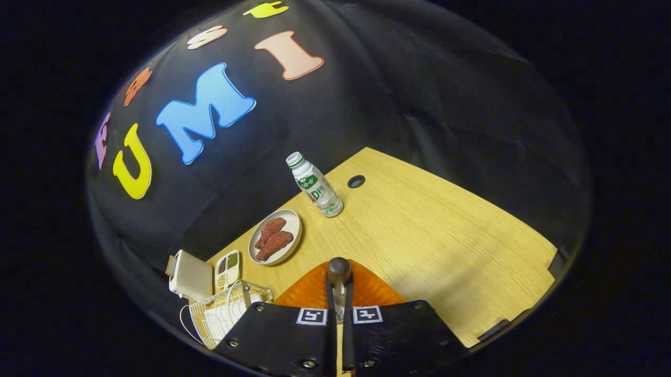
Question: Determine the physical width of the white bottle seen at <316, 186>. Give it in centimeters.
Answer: About 6.0 cm.

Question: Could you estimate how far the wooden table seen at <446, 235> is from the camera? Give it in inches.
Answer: About 10.1 in.

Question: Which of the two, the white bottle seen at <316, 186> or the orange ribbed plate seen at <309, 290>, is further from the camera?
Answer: The white bottle.

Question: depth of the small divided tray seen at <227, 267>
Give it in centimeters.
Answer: About 43.9 cm.

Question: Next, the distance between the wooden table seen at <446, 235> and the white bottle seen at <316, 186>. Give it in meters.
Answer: About 0.285 m.

